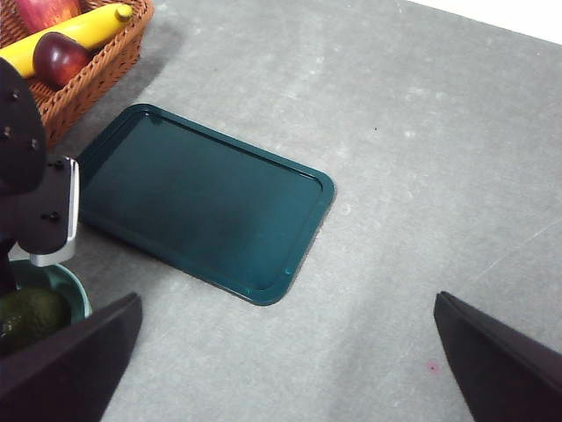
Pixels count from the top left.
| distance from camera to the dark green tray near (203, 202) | 16 inches |
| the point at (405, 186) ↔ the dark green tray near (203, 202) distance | 9 inches |
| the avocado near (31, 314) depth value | 11 inches |
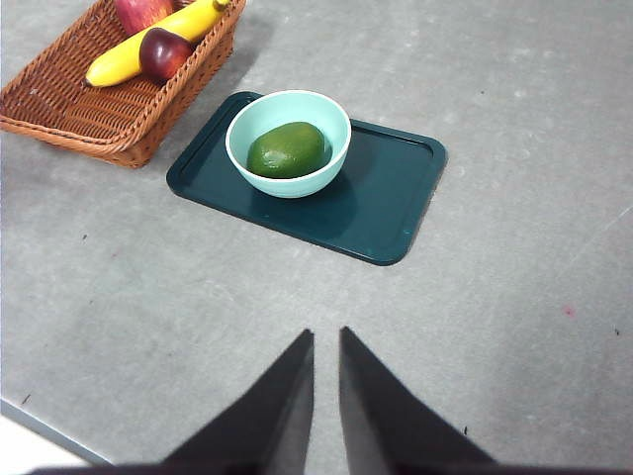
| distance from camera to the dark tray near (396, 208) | 17 inches |
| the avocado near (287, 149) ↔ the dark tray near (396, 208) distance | 5 inches |
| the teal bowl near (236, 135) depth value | 17 inches |
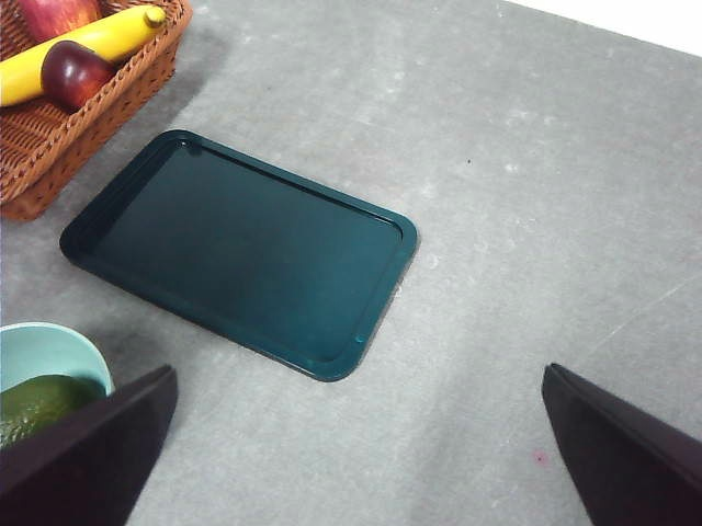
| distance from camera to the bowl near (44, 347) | 13 inches |
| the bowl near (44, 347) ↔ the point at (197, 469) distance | 5 inches |
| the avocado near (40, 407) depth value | 12 inches |
